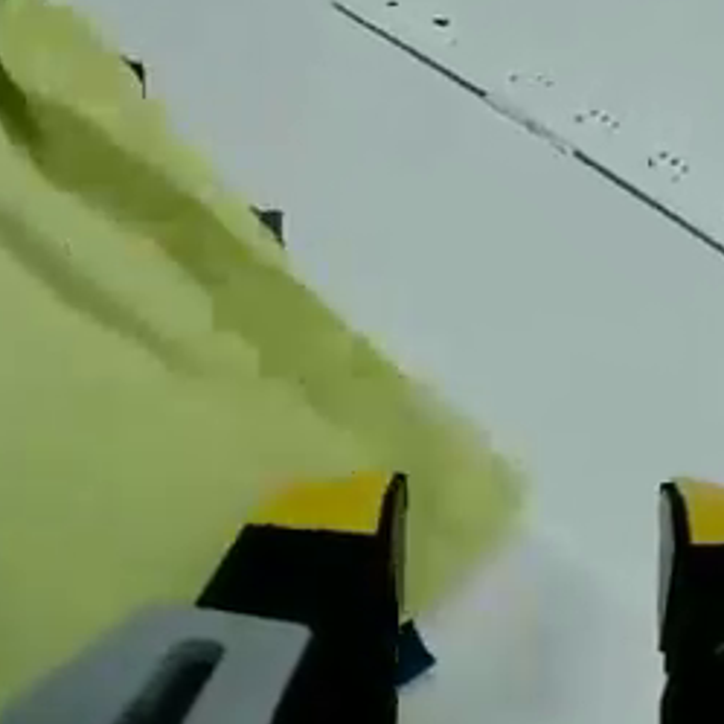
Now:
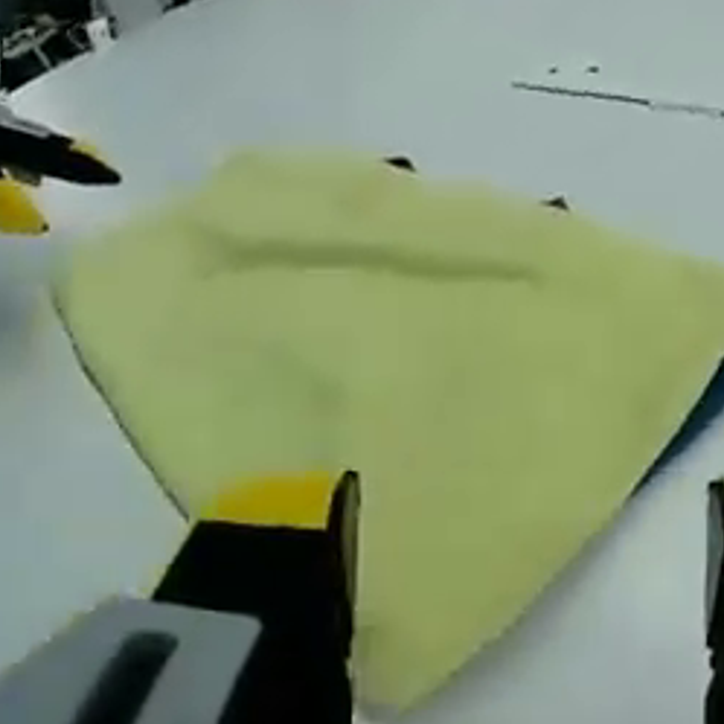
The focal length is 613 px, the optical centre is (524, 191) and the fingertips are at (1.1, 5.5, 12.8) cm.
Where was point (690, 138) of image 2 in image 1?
[510, 172]
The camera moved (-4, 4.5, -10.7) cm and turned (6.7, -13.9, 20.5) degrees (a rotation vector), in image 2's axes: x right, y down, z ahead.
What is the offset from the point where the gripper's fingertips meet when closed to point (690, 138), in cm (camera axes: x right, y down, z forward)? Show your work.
Same point in image 1: (510, 172)
Lens distortion: small
Corrected for the turn = (510, 172) rotated by (-6.7, 13.9, -20.5) degrees = (665, 222)
Parallax in y = 222 - 138 = 84 px
Pixels from centre = 222 - 191 = 31 px
Depth = (focal length · move down - pixels from centre · move ahead) / parallax = (613 · 4.5 - 31 · (-10.7)) / 84 = (2758.5 - (-331.7)) / 84 = 3090.2 / 84 = 36.8 cm
Right of the camera ≈ 10.2 cm
Down from the camera ≈ -3.3 cm
Offset = (right, down, depth) - fingertips = (10.2, -3.3, 36.8) - (1.1, 5.5, 12.8) = (9.1, -8.8, 24.0) cm
Would closing now pinch that exact spot? no
